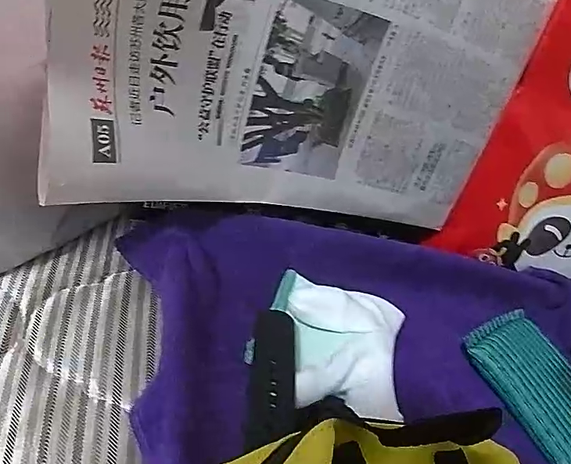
Prompt: I want to know how far the surface at (468, 27) is from the surface at (61, 5).
Response: 211 mm

Prompt: From this vantage point, how far off is the surface at (468, 27)?
Response: 253 mm

Prompt: Tell me the distance from the camera to the surface at (157, 36).
Response: 220 mm

Prompt: Tell me how far into the scene the surface at (376, 224) sits, measured from the camera.
Response: 323 mm

Prompt: Depth estimate for the surface at (61, 5), please.
Response: 178 mm

